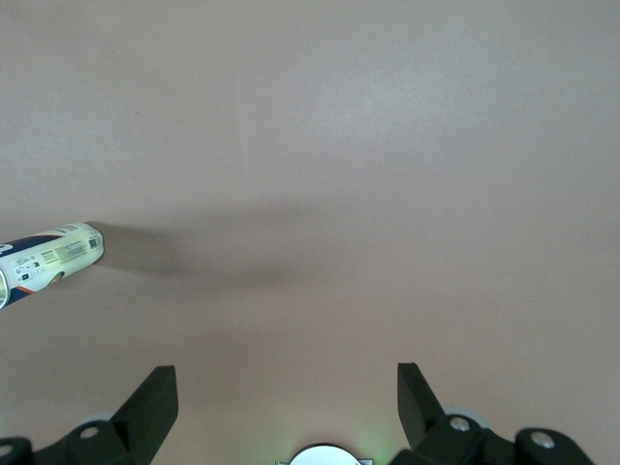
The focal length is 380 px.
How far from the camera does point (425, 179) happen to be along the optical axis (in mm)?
589

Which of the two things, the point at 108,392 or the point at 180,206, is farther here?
the point at 108,392

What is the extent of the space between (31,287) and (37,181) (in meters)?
0.226

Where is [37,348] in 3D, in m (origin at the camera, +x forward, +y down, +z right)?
(0.674, 0.208, -0.500)

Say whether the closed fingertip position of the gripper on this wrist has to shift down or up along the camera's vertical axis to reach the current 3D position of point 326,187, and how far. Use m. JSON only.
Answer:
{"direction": "up", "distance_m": 0.134}

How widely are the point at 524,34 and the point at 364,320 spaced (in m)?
0.500

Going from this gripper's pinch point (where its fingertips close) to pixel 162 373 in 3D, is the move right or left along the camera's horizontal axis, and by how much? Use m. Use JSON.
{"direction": "left", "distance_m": 0.044}

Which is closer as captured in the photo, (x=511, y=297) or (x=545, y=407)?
(x=511, y=297)

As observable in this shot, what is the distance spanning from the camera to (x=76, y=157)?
59.7 cm

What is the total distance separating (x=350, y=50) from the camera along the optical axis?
551 millimetres

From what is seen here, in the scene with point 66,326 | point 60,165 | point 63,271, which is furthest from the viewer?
point 66,326

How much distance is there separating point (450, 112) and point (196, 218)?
43.3cm

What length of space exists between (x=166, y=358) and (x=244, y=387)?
151 millimetres

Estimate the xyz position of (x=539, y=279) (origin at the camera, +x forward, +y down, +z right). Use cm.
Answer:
(61.8, 7.6, 37.7)

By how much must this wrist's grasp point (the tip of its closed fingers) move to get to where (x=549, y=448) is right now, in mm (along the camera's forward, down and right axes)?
(-72, -7, 69)

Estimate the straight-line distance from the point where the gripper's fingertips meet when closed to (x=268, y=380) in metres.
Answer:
0.555

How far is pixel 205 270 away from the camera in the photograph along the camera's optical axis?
2.076 ft

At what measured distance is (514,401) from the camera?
670 millimetres

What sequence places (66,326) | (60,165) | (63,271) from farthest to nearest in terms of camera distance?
1. (66,326)
2. (60,165)
3. (63,271)

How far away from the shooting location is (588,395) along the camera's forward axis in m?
0.662

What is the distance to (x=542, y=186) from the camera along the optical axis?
23.02 inches

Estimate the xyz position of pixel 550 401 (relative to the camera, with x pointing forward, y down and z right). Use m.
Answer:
(0.667, 0.301, 0.429)

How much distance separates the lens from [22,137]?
591mm

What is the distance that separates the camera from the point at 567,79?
549 millimetres

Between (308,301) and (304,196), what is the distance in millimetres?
180

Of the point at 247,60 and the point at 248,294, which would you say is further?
the point at 248,294

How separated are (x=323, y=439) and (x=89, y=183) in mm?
612
